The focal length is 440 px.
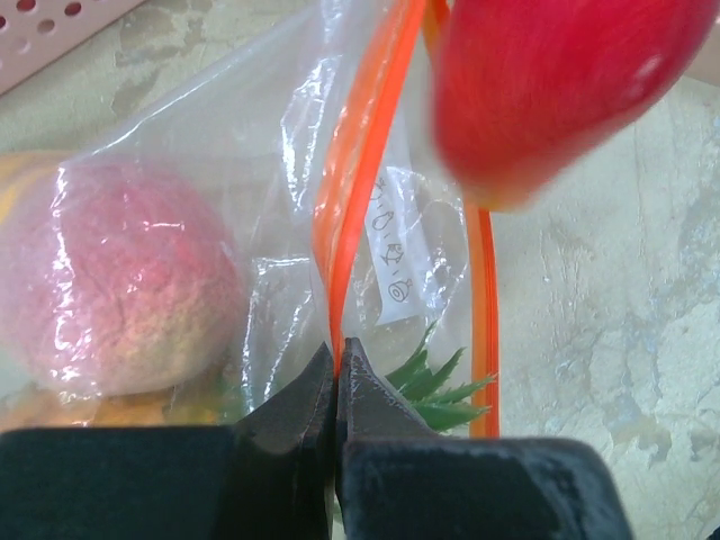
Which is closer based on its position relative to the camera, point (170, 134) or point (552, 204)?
point (170, 134)

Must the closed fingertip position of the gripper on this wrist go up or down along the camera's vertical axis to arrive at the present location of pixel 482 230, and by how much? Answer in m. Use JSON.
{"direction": "up", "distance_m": 0.050}

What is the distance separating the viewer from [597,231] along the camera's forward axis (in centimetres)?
26.1

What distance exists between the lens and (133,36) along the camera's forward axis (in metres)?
0.23

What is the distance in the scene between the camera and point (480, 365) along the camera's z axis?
240mm

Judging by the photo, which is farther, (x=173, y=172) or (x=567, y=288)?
(x=567, y=288)

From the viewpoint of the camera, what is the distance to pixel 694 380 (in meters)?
0.26

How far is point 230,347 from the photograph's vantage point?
0.21 metres

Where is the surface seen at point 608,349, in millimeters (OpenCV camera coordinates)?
(143, 44, 255)

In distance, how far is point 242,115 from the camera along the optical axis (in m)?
0.24

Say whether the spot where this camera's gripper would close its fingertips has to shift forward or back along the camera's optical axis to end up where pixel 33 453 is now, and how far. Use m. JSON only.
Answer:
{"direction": "back", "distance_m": 0.116}

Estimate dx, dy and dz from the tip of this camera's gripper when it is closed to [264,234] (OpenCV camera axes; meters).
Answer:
(-0.045, -0.045, 0.081)

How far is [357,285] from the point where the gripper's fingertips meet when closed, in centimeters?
8.7

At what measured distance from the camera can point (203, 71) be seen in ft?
0.77

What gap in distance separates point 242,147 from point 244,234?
0.05 meters

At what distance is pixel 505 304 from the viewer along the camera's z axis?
0.815ft

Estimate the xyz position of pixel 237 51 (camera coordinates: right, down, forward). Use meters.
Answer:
(-0.071, -0.123, 0.240)

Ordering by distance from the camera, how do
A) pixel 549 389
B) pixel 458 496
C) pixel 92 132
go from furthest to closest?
pixel 549 389 > pixel 92 132 > pixel 458 496

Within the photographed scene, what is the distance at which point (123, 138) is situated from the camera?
225mm

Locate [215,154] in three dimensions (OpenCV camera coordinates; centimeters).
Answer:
(-8.1, -6.4, 23.4)

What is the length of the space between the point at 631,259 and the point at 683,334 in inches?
2.21

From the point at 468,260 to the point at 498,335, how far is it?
4.6 cm

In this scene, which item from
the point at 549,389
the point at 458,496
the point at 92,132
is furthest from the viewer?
the point at 549,389

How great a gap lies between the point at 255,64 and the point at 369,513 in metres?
0.26

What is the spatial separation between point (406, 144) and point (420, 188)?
0.03 meters

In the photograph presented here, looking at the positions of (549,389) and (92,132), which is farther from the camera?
(549,389)

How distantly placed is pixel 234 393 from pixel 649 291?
9.70 inches
